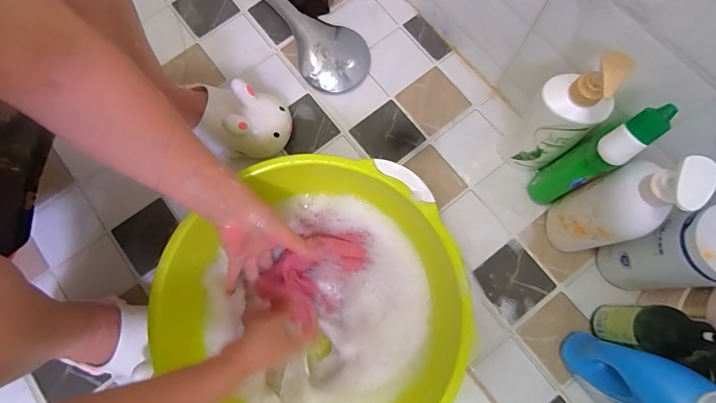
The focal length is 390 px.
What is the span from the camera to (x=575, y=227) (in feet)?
1.68

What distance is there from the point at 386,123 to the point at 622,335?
0.45 metres

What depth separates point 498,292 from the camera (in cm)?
58.9

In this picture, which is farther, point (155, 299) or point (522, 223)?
point (522, 223)

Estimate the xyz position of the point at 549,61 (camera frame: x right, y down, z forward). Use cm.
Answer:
(25.3, -18.5, 52.0)

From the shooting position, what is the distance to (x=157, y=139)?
0.35 meters

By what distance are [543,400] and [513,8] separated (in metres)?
0.54

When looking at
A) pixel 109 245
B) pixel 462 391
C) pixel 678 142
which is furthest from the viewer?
pixel 109 245

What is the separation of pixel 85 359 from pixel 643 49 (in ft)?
2.53

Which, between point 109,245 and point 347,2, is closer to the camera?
point 109,245

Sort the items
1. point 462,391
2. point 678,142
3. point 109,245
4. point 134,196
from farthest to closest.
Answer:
1. point 134,196
2. point 109,245
3. point 462,391
4. point 678,142

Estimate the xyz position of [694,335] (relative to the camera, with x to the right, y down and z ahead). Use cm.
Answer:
(36.3, 14.5, 42.5)

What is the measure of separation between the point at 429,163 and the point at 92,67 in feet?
1.55

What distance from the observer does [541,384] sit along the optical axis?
1.824 feet

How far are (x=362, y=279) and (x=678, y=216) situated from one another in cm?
38.0

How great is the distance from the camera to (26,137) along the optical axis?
51.8cm

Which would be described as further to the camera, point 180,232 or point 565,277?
point 565,277

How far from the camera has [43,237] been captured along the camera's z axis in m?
0.62

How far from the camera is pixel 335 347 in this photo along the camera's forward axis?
0.54 m

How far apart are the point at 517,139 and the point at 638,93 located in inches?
7.46

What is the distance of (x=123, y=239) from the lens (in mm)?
620

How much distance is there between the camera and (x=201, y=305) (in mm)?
511

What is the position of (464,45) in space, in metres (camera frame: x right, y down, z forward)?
(0.179, -0.264, 0.662)
